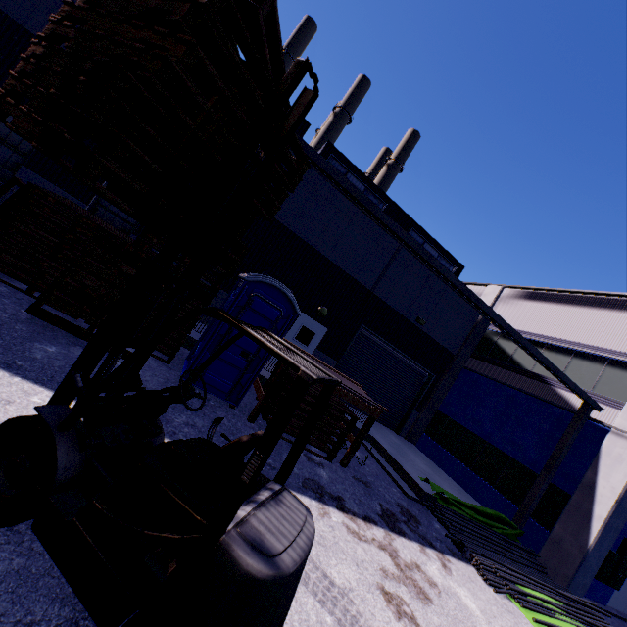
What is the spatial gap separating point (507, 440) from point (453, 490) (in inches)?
136

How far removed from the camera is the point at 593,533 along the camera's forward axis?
30.5ft

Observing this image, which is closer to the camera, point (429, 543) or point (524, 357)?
point (429, 543)

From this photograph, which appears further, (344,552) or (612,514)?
(612,514)

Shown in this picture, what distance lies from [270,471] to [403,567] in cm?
267

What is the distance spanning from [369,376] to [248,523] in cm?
1353

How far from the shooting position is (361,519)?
590cm

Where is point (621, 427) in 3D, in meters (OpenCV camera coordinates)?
(9.87, 3.65, 10.04)

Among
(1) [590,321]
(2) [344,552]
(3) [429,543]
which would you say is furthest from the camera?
(1) [590,321]

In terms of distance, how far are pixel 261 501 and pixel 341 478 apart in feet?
17.9

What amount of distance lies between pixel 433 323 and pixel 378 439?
6581 mm

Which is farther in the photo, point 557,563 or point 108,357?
point 557,563

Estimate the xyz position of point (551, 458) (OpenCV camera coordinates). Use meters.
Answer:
(8.10, 4.93, 10.69)

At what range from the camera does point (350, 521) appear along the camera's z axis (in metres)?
5.56

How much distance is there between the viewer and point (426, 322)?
15.3 m

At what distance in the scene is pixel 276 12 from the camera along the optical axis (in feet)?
8.04

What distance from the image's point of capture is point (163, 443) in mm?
2562

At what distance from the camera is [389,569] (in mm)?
4898

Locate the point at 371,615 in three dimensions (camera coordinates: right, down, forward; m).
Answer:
(0.70, 3.63, 3.76)

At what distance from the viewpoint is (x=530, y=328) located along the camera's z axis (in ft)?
48.0

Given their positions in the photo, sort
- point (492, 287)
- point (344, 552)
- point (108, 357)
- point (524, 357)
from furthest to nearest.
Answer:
point (492, 287) → point (524, 357) → point (344, 552) → point (108, 357)

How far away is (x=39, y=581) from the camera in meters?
2.18

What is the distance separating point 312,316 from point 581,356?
10829 mm
